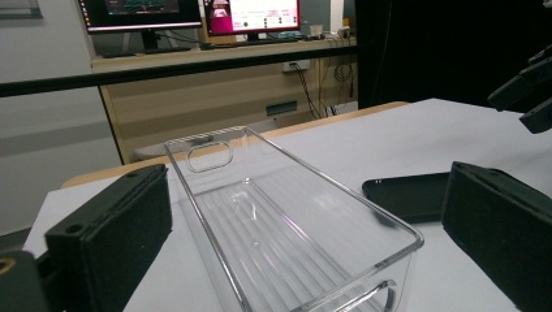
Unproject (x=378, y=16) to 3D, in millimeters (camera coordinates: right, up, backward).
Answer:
(517, 713, -1435)

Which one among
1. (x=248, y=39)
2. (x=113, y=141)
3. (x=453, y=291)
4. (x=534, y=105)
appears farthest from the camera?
(x=248, y=39)

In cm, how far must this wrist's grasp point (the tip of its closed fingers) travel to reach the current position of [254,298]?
13.5

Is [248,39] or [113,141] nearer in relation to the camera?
[113,141]

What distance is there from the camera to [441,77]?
56.39 inches

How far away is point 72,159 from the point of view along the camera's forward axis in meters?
1.245

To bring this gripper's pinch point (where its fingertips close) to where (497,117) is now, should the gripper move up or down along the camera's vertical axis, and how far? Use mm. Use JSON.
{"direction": "up", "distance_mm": 80}

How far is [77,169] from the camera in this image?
1268 millimetres

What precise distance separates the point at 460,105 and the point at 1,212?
1.710m

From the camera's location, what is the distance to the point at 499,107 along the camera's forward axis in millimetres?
354

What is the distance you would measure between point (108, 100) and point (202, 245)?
1.289m

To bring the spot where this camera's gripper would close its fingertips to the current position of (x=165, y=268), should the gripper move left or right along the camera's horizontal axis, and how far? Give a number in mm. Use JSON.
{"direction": "left", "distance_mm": 104}

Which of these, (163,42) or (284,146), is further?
(163,42)

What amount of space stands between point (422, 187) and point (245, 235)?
0.208 m

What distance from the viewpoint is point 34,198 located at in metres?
1.225

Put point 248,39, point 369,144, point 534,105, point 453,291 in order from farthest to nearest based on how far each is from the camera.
1. point 248,39
2. point 534,105
3. point 369,144
4. point 453,291

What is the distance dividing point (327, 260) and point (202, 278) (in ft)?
0.335

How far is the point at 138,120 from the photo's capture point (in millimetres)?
1366

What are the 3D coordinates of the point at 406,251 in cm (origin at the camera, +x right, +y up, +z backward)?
(6.2, -4.6, -13.4)

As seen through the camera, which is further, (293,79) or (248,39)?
(248,39)

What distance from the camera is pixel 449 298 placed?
19.5cm

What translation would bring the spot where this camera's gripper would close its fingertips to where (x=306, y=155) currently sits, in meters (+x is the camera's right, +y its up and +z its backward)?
(0.037, 0.008, -0.329)

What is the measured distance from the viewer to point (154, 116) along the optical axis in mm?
1395

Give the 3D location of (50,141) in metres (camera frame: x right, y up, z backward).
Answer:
(-0.962, 0.061, -1.187)

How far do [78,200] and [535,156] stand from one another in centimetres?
60.6

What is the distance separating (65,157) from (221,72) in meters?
0.821

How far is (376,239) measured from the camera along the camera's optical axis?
0.180 meters
